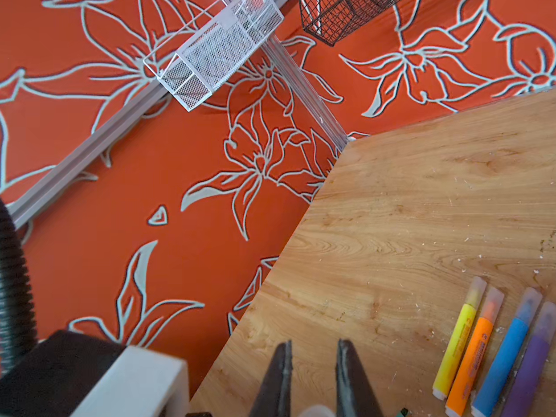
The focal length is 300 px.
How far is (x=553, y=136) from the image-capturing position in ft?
1.258

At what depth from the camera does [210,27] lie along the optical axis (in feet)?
1.780

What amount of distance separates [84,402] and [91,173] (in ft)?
1.917

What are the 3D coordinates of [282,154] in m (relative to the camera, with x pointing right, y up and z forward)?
(0.017, 0.139, 0.801)

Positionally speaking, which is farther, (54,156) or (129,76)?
(129,76)

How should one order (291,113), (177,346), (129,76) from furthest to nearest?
(291,113), (177,346), (129,76)

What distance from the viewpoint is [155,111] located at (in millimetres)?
644

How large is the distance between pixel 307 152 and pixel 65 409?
31.19 inches

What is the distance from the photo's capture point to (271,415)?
6.9cm

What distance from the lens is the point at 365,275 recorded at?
49.3 centimetres

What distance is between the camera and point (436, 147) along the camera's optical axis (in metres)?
0.557

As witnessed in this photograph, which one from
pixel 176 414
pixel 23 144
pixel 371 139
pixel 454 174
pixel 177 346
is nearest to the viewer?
pixel 176 414

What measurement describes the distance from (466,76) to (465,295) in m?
0.422

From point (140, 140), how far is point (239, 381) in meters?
0.466

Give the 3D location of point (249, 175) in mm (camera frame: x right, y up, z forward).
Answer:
(-66, 79, 751)

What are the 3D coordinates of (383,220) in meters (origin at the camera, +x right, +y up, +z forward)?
(0.199, -0.019, 0.541)

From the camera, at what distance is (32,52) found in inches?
21.59

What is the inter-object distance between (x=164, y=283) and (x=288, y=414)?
0.631 meters

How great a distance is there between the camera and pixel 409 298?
406mm

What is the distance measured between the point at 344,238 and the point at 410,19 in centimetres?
42.0

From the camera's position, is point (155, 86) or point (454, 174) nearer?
point (454, 174)

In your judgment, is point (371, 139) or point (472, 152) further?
point (371, 139)

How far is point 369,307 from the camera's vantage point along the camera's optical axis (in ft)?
1.462
